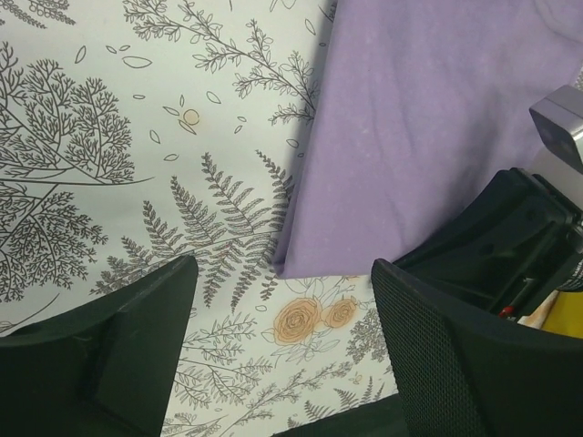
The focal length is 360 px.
Only counting the approach direction, the purple cloth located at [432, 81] is forward of the fingertip plane by 139 mm.
The TCP must translate sideways to align with the purple cloth, by 98 mm to the right.
